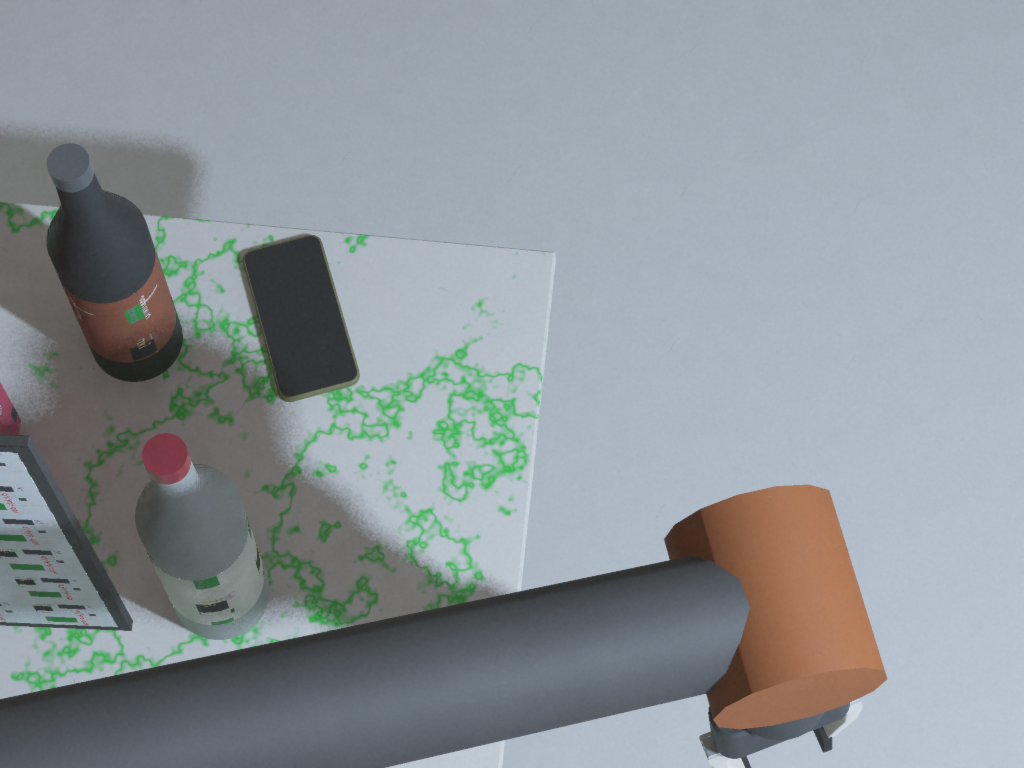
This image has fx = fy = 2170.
Given 100 cm, is the phone at (300,318) nearer the camera than that? Answer yes or no. No
The bottle at (110,272): less than 240 cm from camera? Answer yes or no. Yes
I'd like to know the distance between the spot at (581,523) and the spot at (491,502). No need to be exact. 68 cm
Okay, the spot at (681,648) versus the spot at (491,502): which one's closer to the camera? The spot at (681,648)
Distance of the spot at (299,246) from camera < 400 cm? Answer yes or no. Yes
From where the camera sits, does the spot at (155,311) lie nearer than the spot at (581,523)? Answer yes or no. Yes
